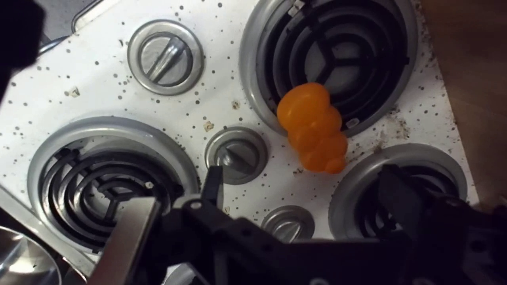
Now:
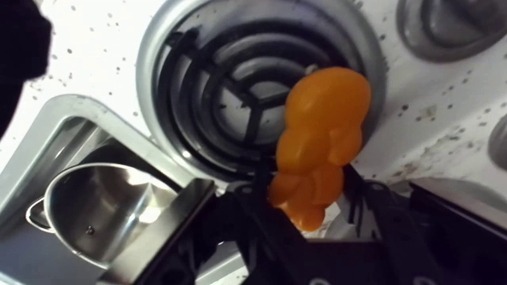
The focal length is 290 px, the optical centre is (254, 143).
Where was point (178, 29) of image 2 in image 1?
[66, 147]
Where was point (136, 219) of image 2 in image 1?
[5, 268]
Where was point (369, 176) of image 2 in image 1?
hidden
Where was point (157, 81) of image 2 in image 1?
[45, 173]
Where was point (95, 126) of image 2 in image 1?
out of view
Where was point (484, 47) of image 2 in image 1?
[248, 181]
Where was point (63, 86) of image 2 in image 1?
out of view
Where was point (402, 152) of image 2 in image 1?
hidden
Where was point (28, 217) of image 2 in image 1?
out of view
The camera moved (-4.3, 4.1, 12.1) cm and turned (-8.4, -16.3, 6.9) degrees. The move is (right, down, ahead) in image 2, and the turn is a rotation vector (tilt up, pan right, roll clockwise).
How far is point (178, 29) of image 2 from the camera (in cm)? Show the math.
Match in image 1: (66, 147)
Lens distortion: small
With the camera's turn undone = (66, 147) rotated by (8.4, 16.3, -6.9) degrees = (166, 122)
Shift in y = 122 − 29 = 93 px
Pixels from centre = 122 − 143 = -21 px
Depth = (focal length × move down − pixels from centre × move ahead) / shift = (290 × 4.1 − (-21) × 12.1) / 93 = (1189 − (-254.1)) / 93 = 1443.1 / 93 = 15.5 cm
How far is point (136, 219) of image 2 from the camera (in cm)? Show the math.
Match in image 1: (5, 268)
Lens distortion: small
With the camera's turn undone = (5, 268) rotated by (8.4, 16.3, -6.9) degrees = (141, 223)
Shift in x = 141 − 136 = 5 px, too small to triangulate
Depth ≈ 27.1 cm
